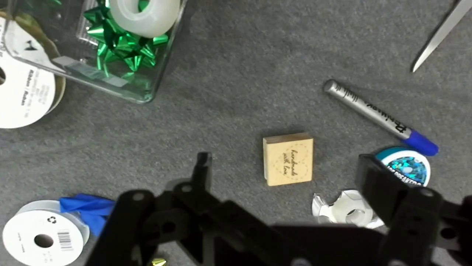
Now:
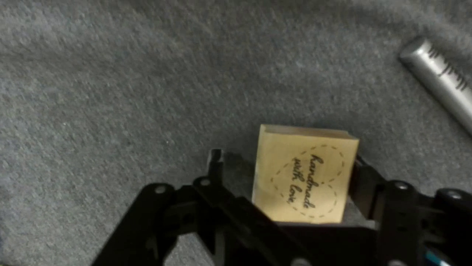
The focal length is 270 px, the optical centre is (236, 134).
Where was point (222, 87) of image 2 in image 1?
[237, 124]
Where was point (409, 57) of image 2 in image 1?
[327, 91]
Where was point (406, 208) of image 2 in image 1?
on the gripper
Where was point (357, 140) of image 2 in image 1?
[312, 138]
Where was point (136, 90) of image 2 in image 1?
[192, 136]
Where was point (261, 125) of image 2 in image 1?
[263, 139]
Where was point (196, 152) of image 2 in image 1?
[230, 160]
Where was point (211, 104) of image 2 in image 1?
[233, 134]
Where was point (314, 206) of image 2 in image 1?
[297, 174]
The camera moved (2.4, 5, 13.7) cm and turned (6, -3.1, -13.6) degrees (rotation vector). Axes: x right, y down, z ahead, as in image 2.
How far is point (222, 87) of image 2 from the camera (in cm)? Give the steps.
Match in image 1: (237, 124)
Lens distortion: small
Without the rotation = (237, 124) rotated by (-6, 3.1, 13.6) degrees = (250, 154)
Parallax in y = 154 - 87 = 67 px
Pixels from centre = 154 - 134 = 20 px
Depth = (focal length * move down - pixels from centre * move ahead) / parallax = (270 * 5 - 20 * 13.7) / 67 = (1350 - 274) / 67 = 1076 / 67 = 16.1 cm
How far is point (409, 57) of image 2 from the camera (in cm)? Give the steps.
Match in image 1: (327, 91)
Lens distortion: small
Without the rotation = (327, 91) rotated by (-6, 3.1, 13.6) degrees = (347, 143)
Parallax in y = 143 - 57 = 86 px
Pixels from centre = 143 - 134 = 9 px
Depth = (focal length * move down - pixels from centre * move ahead) / parallax = (270 * 5 - 9 * 13.7) / 86 = (1350 - 123.3) / 86 = 1226.7 / 86 = 14.3 cm
